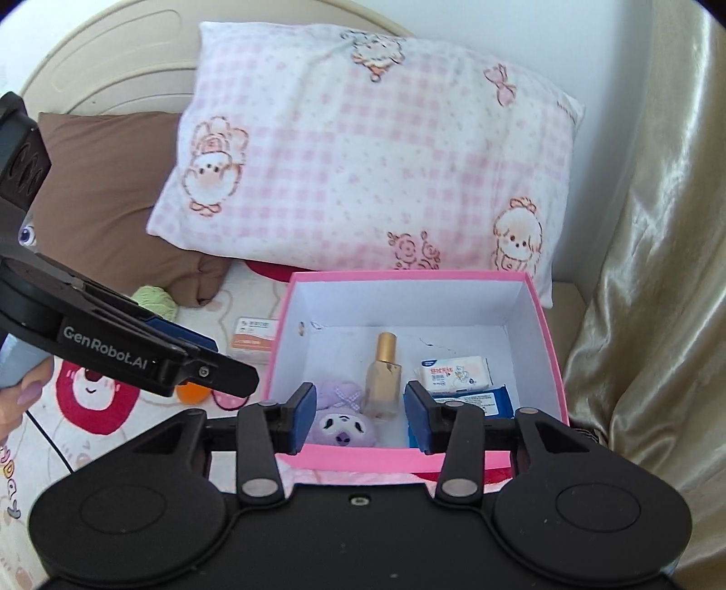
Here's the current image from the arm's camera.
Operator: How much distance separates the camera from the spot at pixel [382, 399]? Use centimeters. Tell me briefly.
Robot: It's about 36.8 cm away.
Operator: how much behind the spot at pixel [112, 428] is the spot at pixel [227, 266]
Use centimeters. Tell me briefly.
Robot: Around 15.8 cm deeper.
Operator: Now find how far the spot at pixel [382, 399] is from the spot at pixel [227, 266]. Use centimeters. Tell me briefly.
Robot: Somewhere around 34.7 cm.
